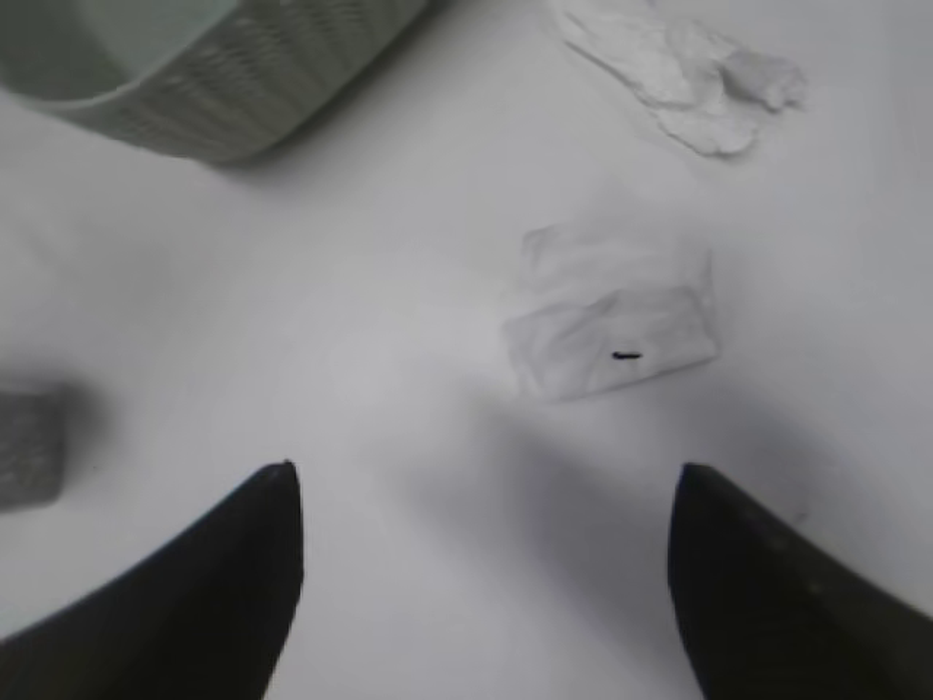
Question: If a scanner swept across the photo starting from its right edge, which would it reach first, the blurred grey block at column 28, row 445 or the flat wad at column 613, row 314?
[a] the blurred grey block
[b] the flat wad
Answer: b

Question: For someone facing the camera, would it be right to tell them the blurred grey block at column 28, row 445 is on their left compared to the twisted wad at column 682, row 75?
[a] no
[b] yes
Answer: a

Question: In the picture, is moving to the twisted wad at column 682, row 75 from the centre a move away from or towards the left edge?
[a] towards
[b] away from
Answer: b

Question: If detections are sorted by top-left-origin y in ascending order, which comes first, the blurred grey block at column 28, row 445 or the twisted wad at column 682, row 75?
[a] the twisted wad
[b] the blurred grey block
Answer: a

